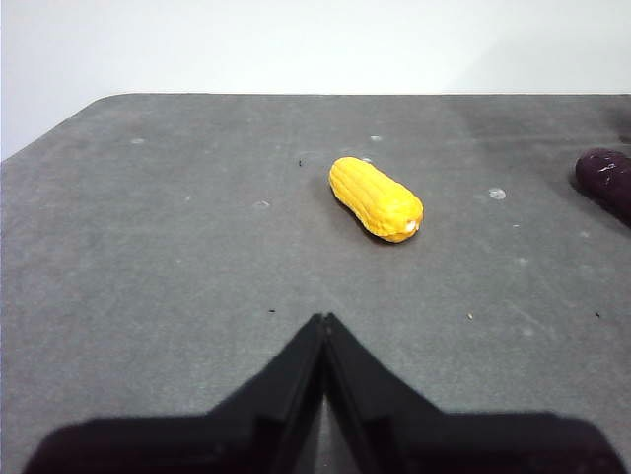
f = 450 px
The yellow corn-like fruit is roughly 0.049 meters across.
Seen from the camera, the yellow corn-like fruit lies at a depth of 0.368 meters.
